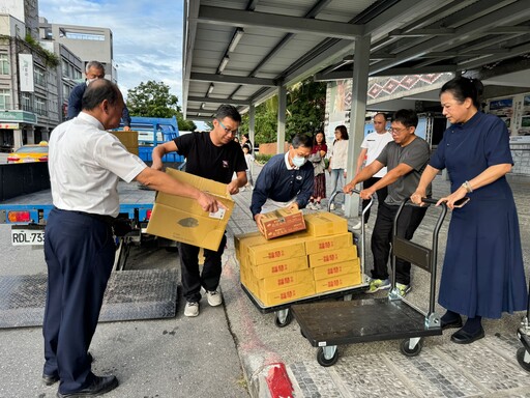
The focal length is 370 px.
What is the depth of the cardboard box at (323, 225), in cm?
311.6
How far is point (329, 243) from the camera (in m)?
3.084
